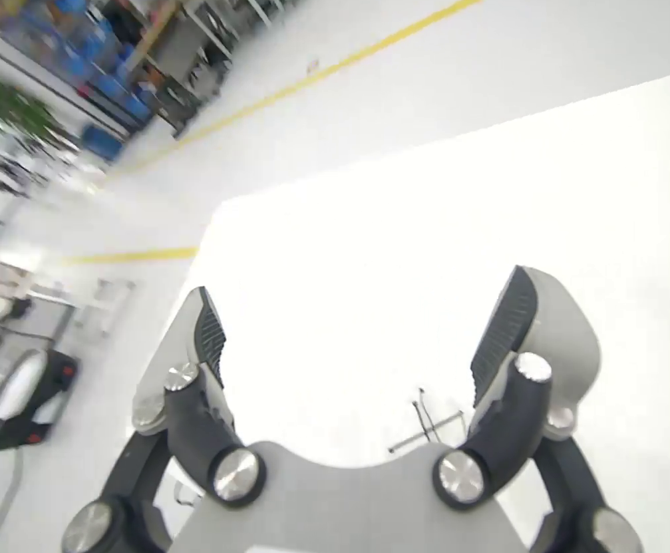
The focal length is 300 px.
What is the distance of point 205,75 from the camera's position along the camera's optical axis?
3571 mm

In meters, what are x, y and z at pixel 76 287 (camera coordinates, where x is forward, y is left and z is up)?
(3.332, 2.716, -0.101)

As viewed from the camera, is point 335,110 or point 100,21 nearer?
point 335,110

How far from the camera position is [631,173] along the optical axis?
0.976 feet

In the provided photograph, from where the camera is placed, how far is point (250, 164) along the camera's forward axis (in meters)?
2.347

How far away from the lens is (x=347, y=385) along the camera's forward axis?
40.9 cm

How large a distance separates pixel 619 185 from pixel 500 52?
150.0 centimetres

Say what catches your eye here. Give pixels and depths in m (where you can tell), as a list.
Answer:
- table [435, 203]: 0.433 m
- zip tie [429, 429]

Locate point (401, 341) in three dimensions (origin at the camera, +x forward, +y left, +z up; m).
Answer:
(0.387, -0.089, -0.084)

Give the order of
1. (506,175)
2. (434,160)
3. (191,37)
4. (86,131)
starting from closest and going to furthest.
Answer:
(506,175) < (434,160) < (191,37) < (86,131)

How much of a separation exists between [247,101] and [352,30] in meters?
1.178

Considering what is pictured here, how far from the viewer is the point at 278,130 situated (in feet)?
7.530

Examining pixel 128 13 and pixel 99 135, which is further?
pixel 99 135

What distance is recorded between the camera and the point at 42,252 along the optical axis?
439.5cm

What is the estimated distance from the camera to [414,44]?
1711mm

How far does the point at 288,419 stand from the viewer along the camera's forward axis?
0.444 metres

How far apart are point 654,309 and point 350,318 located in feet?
1.089

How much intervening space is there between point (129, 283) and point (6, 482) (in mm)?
1718
